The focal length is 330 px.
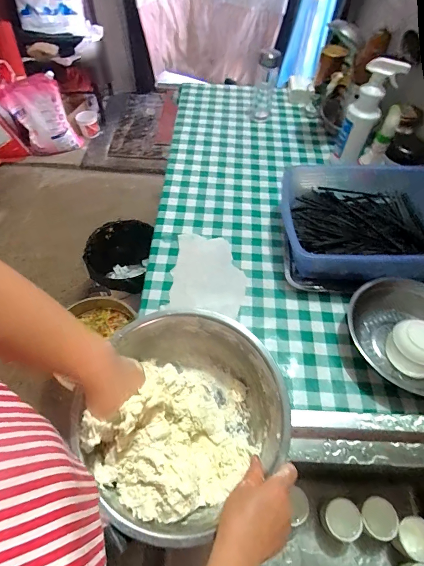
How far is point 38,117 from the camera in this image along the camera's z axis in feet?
6.275

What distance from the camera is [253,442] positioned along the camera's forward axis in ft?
1.664

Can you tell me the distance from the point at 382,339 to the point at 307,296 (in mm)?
175

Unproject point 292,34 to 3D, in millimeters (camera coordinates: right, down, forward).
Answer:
(552, -1707, 2281)

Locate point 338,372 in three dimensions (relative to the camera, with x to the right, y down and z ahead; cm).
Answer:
(24.4, 17.3, 64.2)

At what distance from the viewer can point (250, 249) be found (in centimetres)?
81.4

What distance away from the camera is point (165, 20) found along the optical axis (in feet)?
7.556

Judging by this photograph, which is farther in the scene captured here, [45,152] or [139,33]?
[139,33]

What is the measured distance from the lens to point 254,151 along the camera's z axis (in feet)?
3.462

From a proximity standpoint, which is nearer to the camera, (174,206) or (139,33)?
(174,206)

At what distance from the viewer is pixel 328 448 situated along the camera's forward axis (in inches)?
20.73

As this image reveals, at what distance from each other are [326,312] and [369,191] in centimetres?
37.0

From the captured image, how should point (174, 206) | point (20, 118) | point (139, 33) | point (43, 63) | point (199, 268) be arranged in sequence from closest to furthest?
point (199, 268) < point (174, 206) < point (20, 118) < point (43, 63) < point (139, 33)

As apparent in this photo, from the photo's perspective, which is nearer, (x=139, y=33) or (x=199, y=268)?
(x=199, y=268)

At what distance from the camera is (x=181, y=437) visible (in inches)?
18.68

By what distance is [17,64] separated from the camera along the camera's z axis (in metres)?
2.047

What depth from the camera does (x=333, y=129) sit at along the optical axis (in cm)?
113.9

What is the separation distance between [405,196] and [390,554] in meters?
0.788

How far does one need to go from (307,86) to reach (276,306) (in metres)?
0.884

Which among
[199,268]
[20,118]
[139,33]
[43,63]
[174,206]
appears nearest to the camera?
[199,268]

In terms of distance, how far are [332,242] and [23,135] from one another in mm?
2075

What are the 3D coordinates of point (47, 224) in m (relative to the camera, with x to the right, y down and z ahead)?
(-1.000, -0.353, 2.016)

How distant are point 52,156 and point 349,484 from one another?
7.610 ft
